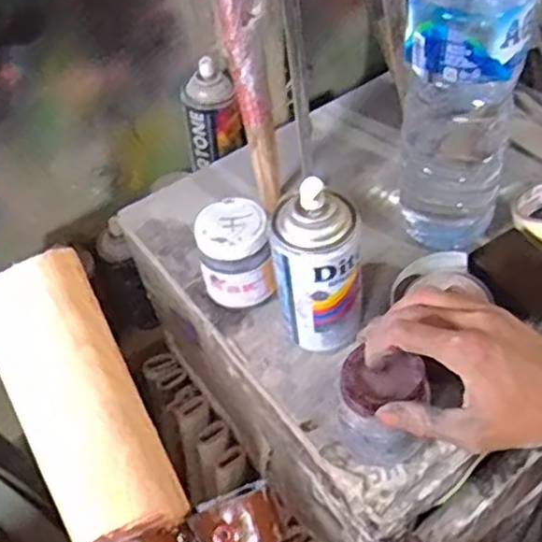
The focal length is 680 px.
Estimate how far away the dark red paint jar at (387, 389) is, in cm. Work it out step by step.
Endpoints: (361, 343), (361, 462)
Actual size ≈ 8.2 cm
Apparent size = 462 - 343 = 119 px
Depth = focal length × actual size / apparent size = 680 × 8.2 / 119 = 46.9 cm
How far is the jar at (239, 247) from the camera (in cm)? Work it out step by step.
Endpoints: (234, 197), (234, 311)
Actual size ≈ 9.4 cm
Apparent size = 311 - 197 = 114 px
Depth = focal length × actual size / apparent size = 680 × 9.4 / 114 = 56.1 cm
